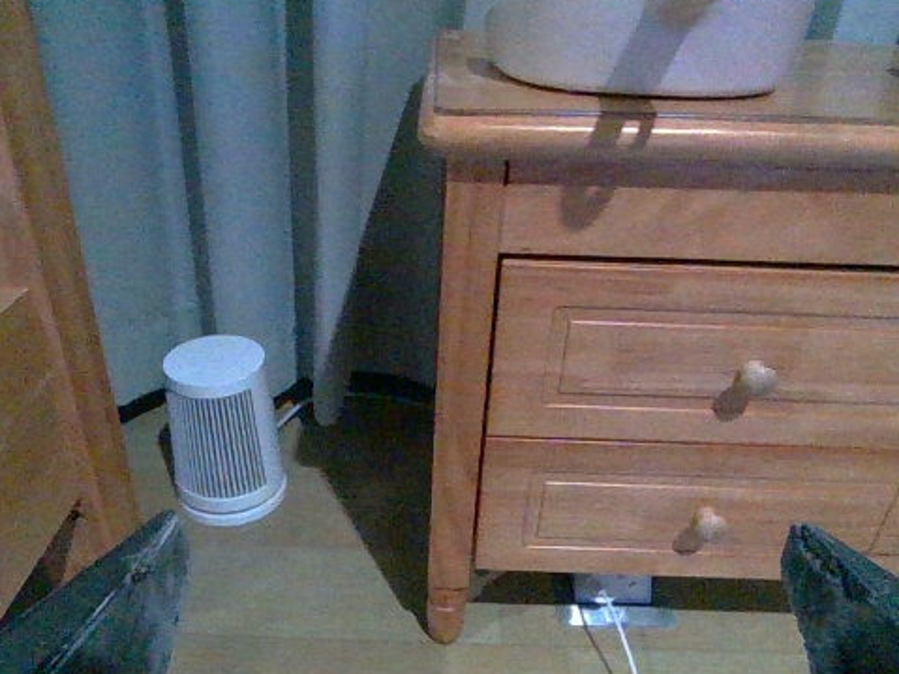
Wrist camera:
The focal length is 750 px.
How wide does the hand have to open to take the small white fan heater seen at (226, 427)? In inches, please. approximately 4.6 in
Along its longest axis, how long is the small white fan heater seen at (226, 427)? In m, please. approximately 0.218 m
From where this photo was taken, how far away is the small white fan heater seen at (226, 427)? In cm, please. approximately 80.8 cm
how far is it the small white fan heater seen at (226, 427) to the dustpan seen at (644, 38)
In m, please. approximately 0.556 m
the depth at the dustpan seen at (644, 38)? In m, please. approximately 0.455 m
